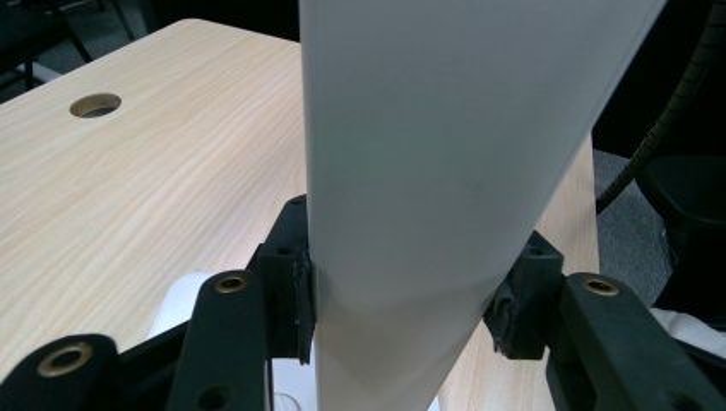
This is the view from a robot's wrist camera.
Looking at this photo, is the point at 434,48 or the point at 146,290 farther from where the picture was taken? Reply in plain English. Of the point at 434,48 and the point at 146,290, the one with the larger depth is the point at 146,290.
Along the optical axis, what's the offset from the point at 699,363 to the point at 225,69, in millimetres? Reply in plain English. Subtracting the depth of the point at 699,363 from that of the point at 225,69 gives 407 mm.
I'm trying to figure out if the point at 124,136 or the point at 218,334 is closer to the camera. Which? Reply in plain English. Comparing the point at 124,136 and the point at 218,334, the smaller distance from the camera belongs to the point at 218,334.
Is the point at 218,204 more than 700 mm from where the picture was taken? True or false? False
